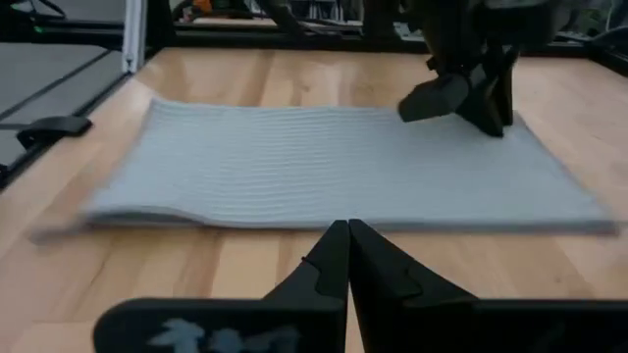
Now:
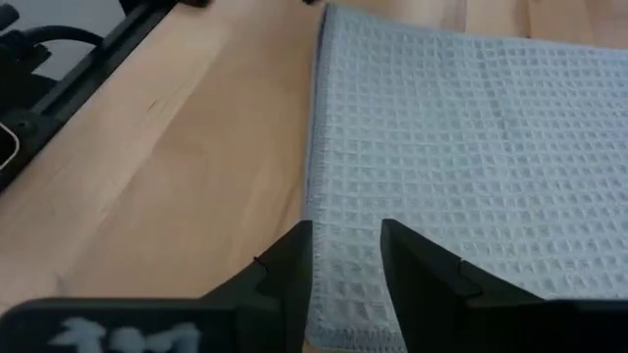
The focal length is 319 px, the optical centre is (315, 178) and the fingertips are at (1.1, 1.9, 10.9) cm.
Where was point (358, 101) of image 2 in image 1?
[159, 152]
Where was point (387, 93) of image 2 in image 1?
[178, 146]
